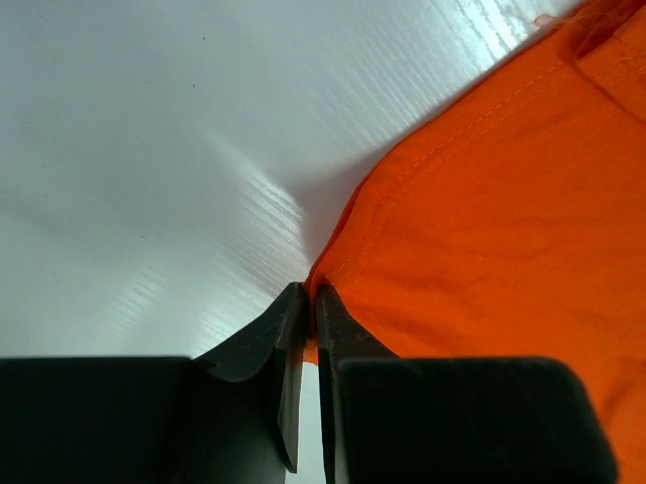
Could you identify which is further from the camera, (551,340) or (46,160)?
(551,340)

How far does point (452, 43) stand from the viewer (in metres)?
0.136

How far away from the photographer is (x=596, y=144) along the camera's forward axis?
16.0 centimetres

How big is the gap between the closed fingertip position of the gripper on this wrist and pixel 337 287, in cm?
3.9

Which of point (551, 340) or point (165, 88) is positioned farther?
point (551, 340)

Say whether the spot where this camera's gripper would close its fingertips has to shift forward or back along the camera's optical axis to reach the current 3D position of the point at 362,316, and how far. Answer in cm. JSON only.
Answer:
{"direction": "forward", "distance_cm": 5.0}

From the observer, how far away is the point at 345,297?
7.54 inches

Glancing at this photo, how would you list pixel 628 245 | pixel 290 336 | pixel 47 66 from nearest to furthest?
pixel 290 336, pixel 47 66, pixel 628 245

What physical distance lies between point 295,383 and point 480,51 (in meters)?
0.128

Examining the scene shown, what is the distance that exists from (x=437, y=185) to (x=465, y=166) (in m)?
0.013

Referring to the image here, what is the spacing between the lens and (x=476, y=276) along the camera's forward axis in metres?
0.194

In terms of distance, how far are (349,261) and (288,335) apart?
0.088 metres

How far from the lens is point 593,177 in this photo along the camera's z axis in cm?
16.9

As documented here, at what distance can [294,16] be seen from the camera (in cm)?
13.0

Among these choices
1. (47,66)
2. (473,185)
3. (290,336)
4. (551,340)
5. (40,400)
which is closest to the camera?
(40,400)

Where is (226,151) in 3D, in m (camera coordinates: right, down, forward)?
(-0.039, -0.038, 0.156)

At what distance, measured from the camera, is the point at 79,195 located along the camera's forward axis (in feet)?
0.537

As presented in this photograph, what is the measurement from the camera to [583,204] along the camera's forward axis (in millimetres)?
177

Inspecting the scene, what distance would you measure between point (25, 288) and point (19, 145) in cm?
7.8

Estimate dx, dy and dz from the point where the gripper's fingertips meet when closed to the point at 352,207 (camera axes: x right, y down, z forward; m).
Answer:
(0.017, -0.034, 0.021)

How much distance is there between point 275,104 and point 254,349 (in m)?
0.097

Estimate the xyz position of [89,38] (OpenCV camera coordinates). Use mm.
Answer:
(-80, -70, 131)

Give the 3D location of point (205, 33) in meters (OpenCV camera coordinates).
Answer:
(-0.041, -0.072, 0.132)

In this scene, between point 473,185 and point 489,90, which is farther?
point 473,185

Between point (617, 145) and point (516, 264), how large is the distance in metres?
0.066

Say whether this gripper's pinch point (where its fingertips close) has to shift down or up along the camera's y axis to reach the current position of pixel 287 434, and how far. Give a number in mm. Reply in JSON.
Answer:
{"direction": "down", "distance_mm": 28}

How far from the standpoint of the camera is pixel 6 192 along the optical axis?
162mm
